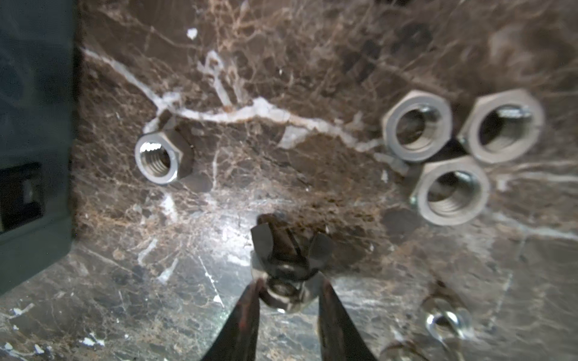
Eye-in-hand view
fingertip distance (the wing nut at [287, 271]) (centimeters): 1
